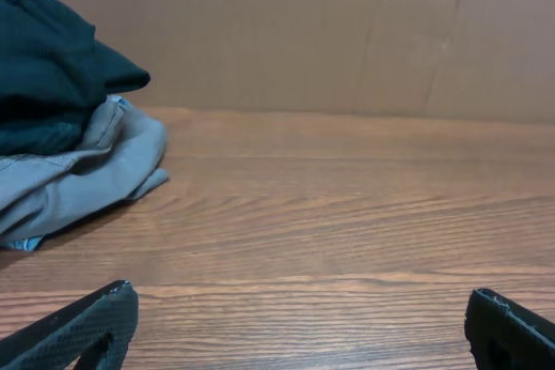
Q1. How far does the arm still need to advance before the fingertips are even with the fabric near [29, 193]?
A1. 17.1 centimeters

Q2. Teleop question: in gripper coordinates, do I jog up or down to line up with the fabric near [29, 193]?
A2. Down

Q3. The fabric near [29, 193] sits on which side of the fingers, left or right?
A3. Left

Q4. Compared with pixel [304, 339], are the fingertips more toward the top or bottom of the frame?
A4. Top

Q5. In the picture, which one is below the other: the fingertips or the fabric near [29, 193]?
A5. The fingertips

